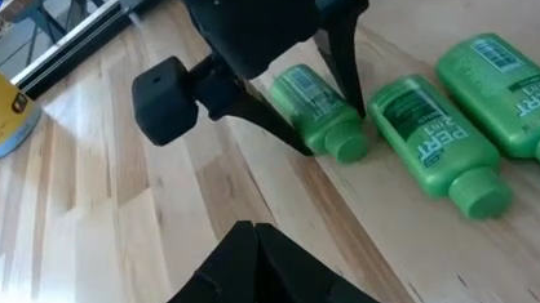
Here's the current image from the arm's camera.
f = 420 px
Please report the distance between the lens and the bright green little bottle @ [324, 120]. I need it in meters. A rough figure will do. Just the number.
0.27
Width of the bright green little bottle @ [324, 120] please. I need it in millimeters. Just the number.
36
